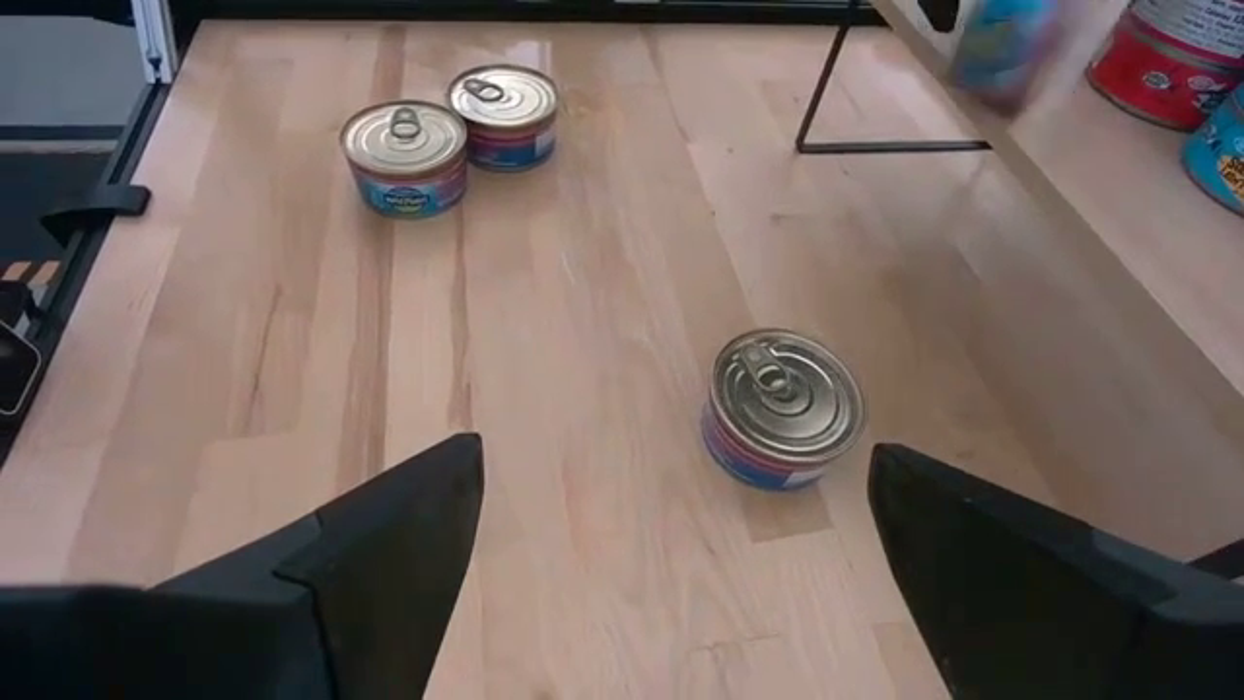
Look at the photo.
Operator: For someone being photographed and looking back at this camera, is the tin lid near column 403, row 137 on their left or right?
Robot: right
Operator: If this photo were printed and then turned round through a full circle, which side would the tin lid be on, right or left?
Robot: left
